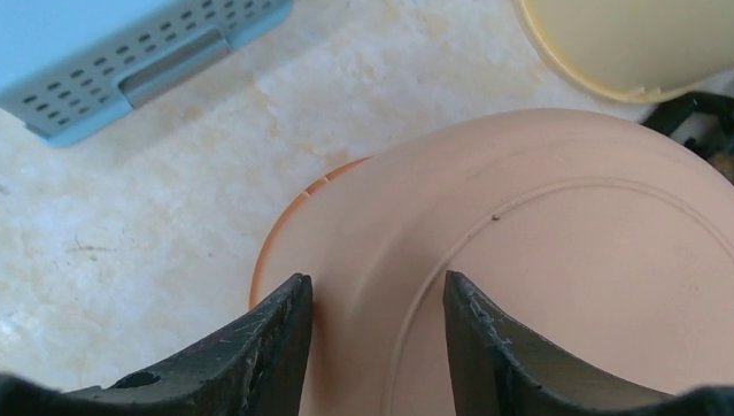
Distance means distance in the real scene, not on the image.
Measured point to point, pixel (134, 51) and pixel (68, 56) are 4.2 centimeters apart.
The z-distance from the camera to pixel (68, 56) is 28.2 centimeters.
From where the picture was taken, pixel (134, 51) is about 31.5 centimeters away.
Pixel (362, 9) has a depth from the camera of 40.1 centimeters.
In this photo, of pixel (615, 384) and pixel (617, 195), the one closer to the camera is pixel (615, 384).
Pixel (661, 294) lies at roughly 15.5 centimeters from the camera.
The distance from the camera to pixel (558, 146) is 15.4 centimeters.
